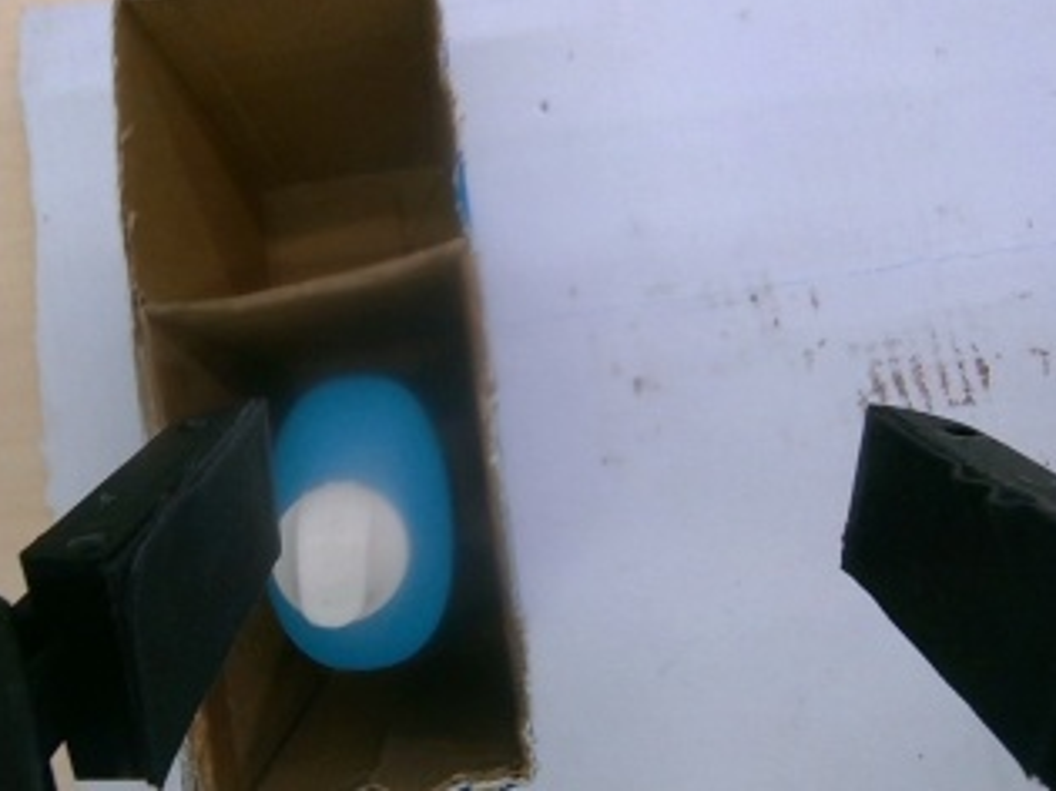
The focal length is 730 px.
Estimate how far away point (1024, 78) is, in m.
0.391
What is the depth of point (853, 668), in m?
0.362
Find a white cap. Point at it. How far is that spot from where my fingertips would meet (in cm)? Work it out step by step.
Where the fingertips would meet: pixel (548, 437), depth: about 11.4 cm
White cap: pixel (340, 568), depth: about 19.2 cm
Forward = object depth - fingertip depth = 19.2 - 11.4 = 7.8 cm
Right of the fingertips: about -4.8 cm
Down from the fingertips: about 4.0 cm
Straight-line distance = sqrt(forward^2 + right^2 + down^2) = sqrt(7.8^2 + (-4.8)^2 + 4.0^2) = 10.0 cm
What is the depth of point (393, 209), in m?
0.378
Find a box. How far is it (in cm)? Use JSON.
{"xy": [300, 246], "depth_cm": 37.5}
